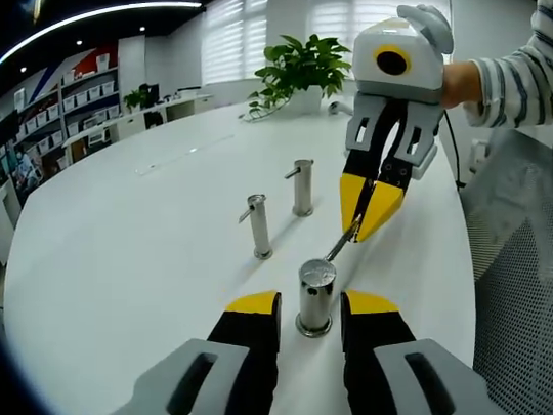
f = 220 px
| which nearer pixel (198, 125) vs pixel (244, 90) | Pixel (198, 125). |
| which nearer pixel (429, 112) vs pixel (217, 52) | Pixel (429, 112). |
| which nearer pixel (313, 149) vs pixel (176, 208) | Pixel (176, 208). |
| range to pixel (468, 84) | 13 centimeters. |
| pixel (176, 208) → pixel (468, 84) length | 39 centimeters. |
